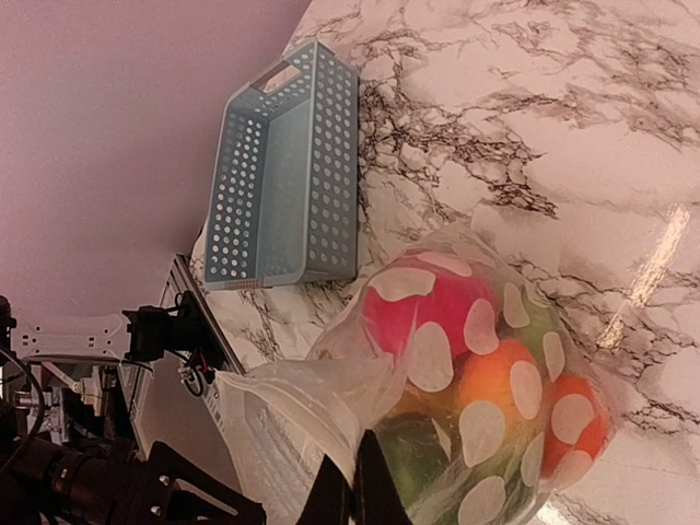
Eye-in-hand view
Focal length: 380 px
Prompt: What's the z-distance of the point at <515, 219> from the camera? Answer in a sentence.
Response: The photo places the point at <515, 219> at a depth of 293 millimetres.

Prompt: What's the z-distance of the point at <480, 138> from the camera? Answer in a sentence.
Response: The photo places the point at <480, 138> at a depth of 325 millimetres.

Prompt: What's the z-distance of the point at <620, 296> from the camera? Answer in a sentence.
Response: The photo places the point at <620, 296> at a depth of 224 millimetres.

